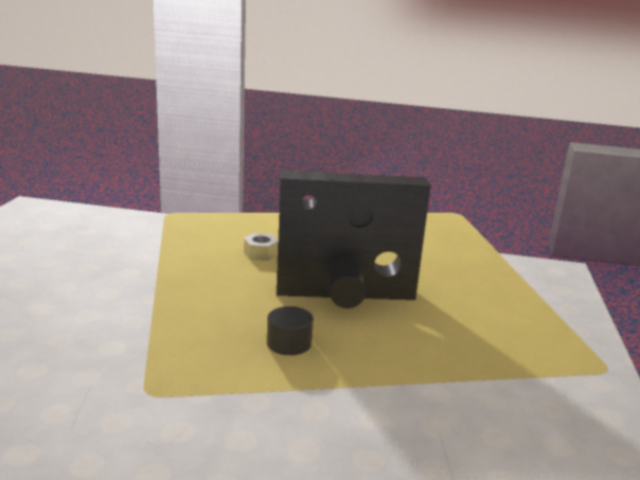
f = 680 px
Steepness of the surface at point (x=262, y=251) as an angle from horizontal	89°
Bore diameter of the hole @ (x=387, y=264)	2.5 centimeters
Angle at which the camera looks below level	23°
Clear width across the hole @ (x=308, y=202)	1.4 centimeters
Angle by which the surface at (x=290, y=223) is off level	90°
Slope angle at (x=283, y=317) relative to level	0°
